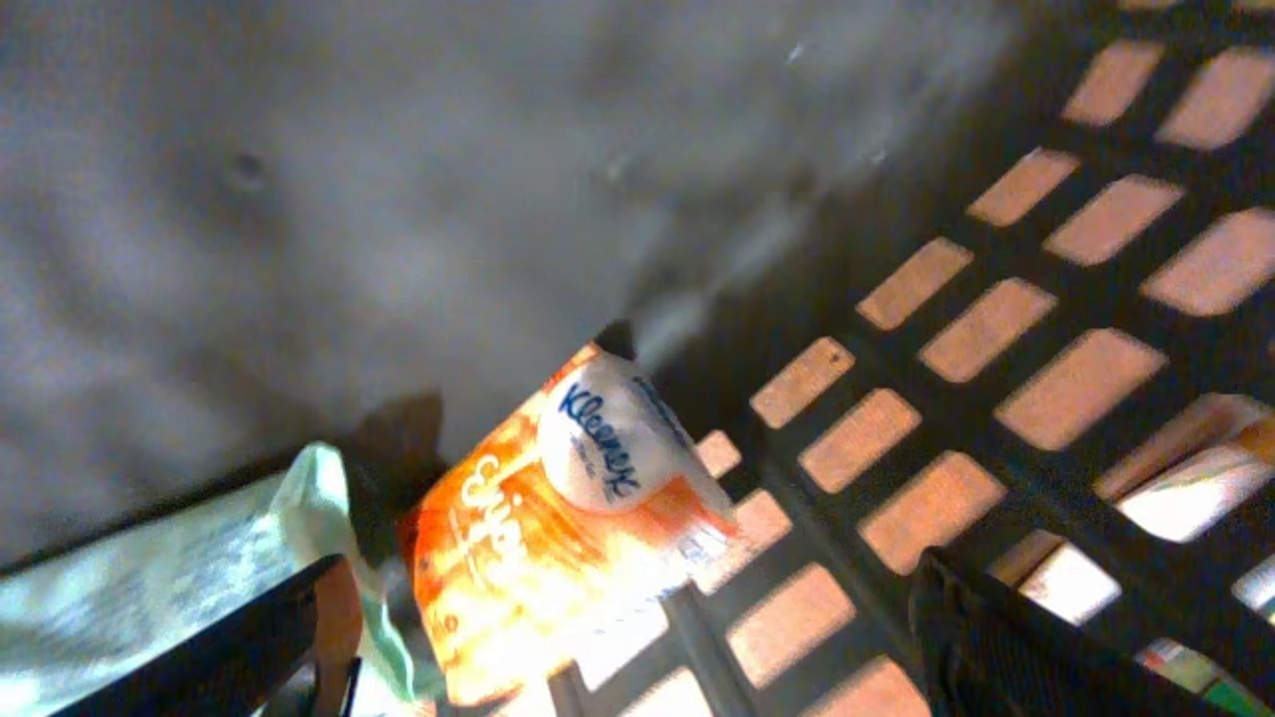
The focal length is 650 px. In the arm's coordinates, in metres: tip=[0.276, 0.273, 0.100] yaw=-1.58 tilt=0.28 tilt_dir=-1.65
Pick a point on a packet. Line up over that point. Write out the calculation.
Packet: at (568, 524)
Where the gripper would land: (548, 352)
Gap right in the image ≈ -0.003 m
Gap up in the image ≈ -0.024 m
Image right, in the arm's axes = (cos(yaw), sin(yaw)) = (cos(-1.58), sin(-1.58)) = (-0.009, -1.000)
Image up, in the arm's axes = (-sin(yaw), cos(yaw)) = (1.000, -0.009)
Move = gap right * image right + gap up * image up = -0.003 * (-0.009, -1.000) + (-0.024) * (1.000, -0.009) = (-0.024, 0.003) m
Goal = tip + move = (0.276, 0.273) + (-0.024, 0.003) = (0.252, 0.276) m
Length of the move = sqrt((-0.024)^2 + 0.003^2) = 0.024 m
Lined up already (within 0.02 m)? 0.024 >= 0.02, so no
